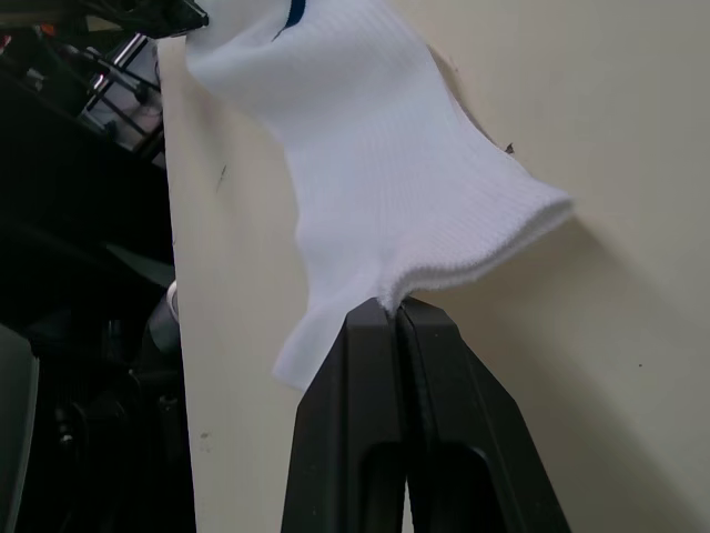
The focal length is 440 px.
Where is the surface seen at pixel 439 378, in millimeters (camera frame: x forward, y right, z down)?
(66, 13, 17)

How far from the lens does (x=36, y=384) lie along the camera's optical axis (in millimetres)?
237

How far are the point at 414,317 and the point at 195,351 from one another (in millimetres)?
150

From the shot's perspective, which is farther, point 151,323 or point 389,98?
point 151,323

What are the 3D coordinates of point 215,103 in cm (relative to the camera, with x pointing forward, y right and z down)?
(26.5, -8.6, -9.8)

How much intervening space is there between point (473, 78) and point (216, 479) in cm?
17.9

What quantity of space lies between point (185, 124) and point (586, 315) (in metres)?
0.259

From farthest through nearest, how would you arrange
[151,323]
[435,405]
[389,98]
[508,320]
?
[151,323], [389,98], [508,320], [435,405]

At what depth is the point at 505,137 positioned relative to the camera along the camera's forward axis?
0.137 metres

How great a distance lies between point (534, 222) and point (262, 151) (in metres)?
0.157

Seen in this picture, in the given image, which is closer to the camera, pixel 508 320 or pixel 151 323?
pixel 508 320

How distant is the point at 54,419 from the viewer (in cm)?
25.8

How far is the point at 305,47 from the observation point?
0.553 feet

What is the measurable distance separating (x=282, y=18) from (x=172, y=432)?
0.865ft

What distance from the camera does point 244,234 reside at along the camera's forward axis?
0.678 ft

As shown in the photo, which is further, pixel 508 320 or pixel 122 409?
pixel 122 409

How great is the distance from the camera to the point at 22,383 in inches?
9.13

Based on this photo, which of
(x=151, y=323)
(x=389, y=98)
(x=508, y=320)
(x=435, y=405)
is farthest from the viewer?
(x=151, y=323)

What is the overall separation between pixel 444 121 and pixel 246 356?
0.118 m

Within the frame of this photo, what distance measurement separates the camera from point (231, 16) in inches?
8.26

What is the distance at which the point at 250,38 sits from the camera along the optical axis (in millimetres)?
186

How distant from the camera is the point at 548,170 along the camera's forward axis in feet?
0.403

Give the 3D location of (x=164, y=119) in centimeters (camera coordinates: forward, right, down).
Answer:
(29.9, -13.2, -10.0)
